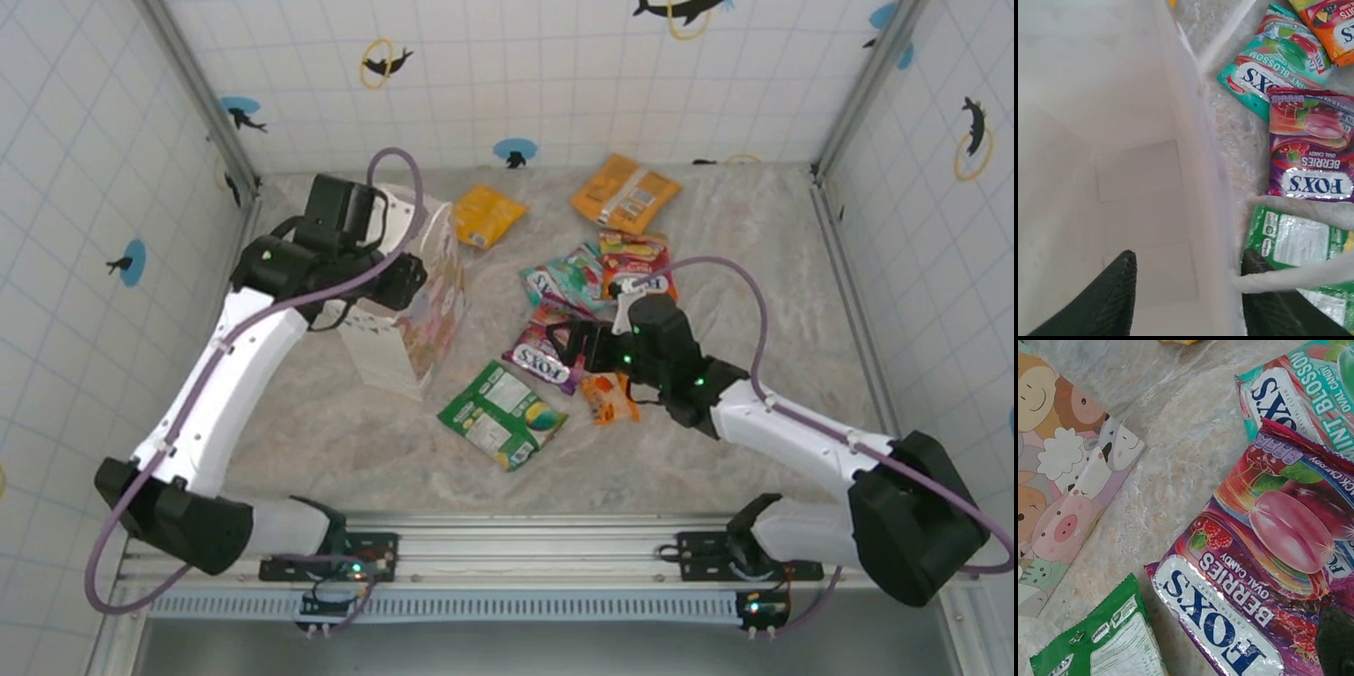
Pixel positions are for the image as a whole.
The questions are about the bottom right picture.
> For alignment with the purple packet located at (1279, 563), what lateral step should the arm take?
Right by 7.2 centimeters
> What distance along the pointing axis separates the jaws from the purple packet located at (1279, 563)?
8.4 centimeters
